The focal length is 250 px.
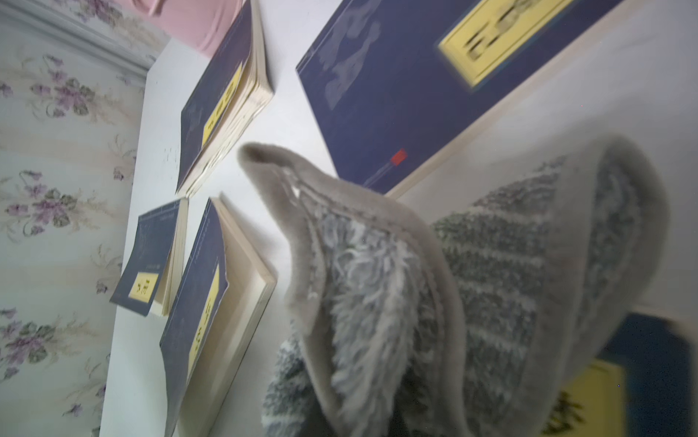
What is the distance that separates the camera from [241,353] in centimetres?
19.2

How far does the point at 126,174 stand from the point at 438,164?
685 millimetres

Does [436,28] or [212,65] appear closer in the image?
[436,28]

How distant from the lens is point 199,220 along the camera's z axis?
0.28 metres

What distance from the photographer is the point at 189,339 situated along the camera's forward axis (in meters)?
0.22

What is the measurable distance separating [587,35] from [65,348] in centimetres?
78.3

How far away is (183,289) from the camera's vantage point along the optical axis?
0.843 ft

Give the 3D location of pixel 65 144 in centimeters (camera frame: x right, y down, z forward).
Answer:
(-55.5, -13.5, 48.3)

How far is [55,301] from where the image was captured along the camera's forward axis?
46.4cm

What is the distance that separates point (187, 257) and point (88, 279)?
1.320 ft

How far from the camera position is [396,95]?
126 millimetres

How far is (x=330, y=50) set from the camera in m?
0.16

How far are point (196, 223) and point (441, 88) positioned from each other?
0.28 m

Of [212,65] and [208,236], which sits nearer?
[208,236]

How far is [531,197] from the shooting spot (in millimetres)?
76

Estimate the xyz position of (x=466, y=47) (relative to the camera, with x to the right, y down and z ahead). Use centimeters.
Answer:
(5.0, -6.9, 10.7)

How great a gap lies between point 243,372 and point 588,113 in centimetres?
24.4

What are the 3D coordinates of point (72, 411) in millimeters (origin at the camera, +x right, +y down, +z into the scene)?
(-524, 340, 469)

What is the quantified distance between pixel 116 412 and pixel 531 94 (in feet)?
2.04

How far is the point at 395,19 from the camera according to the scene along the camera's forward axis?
0.431ft

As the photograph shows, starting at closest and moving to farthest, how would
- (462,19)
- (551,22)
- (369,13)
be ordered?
(551,22), (462,19), (369,13)

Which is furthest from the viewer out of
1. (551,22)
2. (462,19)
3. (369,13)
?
(369,13)

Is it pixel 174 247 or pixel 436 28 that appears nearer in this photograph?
pixel 436 28
